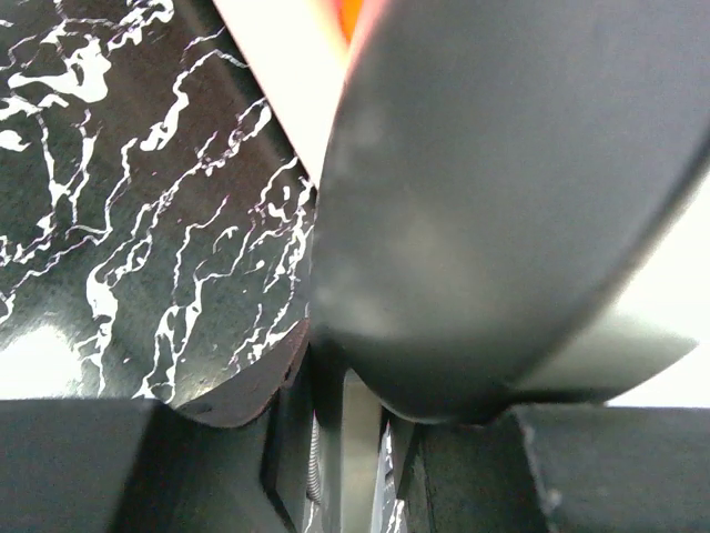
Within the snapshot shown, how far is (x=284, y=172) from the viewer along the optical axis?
0.376 metres

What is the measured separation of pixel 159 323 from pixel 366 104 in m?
0.275

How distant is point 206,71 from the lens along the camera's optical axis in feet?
1.057

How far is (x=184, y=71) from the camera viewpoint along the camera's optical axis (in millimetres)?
310

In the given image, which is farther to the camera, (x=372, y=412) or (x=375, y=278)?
(x=372, y=412)

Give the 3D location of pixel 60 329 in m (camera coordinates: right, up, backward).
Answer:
(-0.179, -0.035, -0.258)

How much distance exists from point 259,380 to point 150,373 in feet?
0.817

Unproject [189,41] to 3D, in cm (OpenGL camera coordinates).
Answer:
(-12.2, 16.7, -31.2)

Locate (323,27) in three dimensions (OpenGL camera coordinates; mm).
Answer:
(-28, 208, -367)

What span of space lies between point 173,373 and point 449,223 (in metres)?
0.301

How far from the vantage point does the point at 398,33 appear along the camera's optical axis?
6.5 cm

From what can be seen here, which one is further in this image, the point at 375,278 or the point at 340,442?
the point at 340,442

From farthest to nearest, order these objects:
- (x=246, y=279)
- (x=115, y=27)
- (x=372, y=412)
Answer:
1. (x=246, y=279)
2. (x=115, y=27)
3. (x=372, y=412)

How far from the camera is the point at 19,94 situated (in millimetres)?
242

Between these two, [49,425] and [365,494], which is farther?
[365,494]

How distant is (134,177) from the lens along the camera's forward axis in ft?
0.942

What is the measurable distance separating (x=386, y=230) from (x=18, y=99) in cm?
27.7

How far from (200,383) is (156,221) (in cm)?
12.3

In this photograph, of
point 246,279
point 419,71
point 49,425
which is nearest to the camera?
point 49,425

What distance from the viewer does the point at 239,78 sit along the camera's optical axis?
0.342 metres

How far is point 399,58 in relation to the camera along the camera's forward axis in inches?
2.56

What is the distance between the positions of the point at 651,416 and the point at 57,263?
0.987 feet

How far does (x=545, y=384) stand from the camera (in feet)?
0.166
